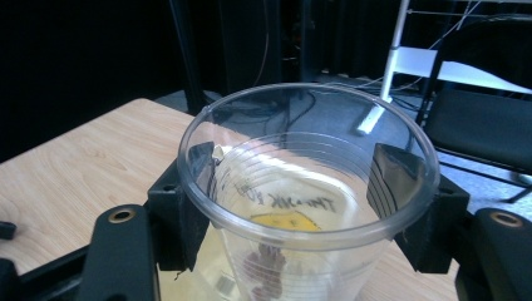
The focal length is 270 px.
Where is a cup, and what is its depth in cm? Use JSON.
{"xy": [281, 147], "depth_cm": 15.4}
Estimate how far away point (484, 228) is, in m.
0.061
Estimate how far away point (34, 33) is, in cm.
95.5
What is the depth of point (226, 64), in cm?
147.2
